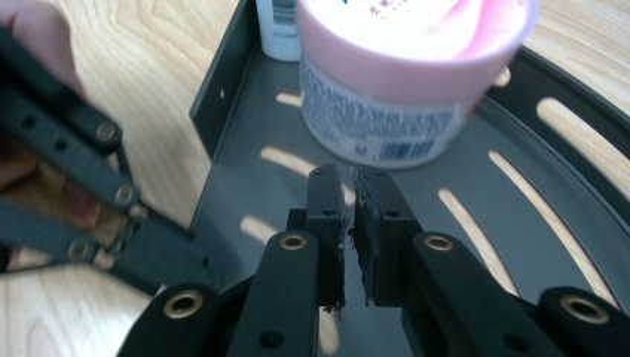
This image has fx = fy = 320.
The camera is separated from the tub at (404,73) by 0.112 m.
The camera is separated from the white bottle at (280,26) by 0.184 m.
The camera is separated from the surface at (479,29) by 0.117 m.
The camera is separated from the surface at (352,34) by 0.113 m.
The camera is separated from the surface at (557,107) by 0.179 m.
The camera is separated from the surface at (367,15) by 0.119 m.
